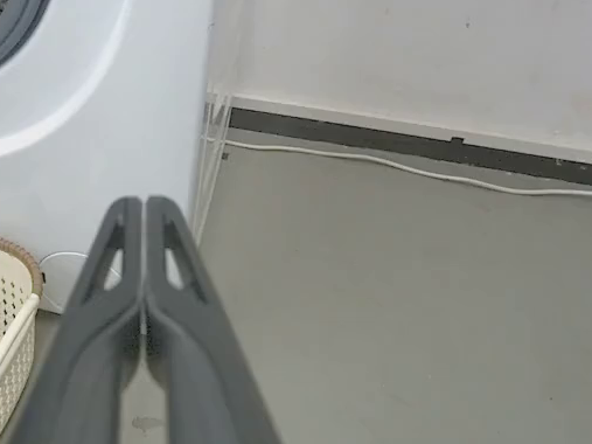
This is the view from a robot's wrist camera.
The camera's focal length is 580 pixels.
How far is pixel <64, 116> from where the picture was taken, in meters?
0.479 meters.
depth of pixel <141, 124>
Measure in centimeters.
47.8 centimeters.
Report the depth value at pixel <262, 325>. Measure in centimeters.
76.3 centimeters.
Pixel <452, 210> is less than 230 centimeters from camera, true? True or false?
True.
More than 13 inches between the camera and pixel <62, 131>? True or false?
True.
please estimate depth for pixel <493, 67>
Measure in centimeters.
100.7 centimeters.
